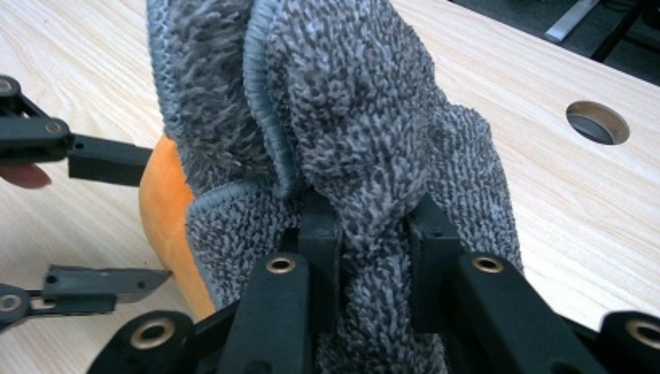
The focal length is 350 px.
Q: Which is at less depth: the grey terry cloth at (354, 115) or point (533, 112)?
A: grey terry cloth at (354, 115)
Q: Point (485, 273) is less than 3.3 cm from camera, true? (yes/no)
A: No.
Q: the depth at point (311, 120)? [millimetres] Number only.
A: 75
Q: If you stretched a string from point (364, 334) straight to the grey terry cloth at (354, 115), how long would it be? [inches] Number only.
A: 1.9
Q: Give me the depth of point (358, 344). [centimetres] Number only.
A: 7.9
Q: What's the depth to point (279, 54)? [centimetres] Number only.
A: 7.2
